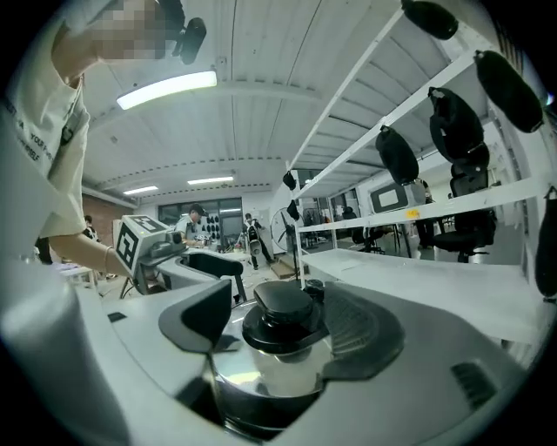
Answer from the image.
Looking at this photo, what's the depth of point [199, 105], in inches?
Roughly 54.5 in.
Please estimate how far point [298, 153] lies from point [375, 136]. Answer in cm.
Roughly 97.6 cm.
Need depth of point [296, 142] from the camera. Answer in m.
Roughly 2.646 m.
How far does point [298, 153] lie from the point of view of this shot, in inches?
Roughly 54.4 in.
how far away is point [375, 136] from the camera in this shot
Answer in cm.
Roughly 49.3 cm.
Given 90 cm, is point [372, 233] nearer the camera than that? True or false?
False.
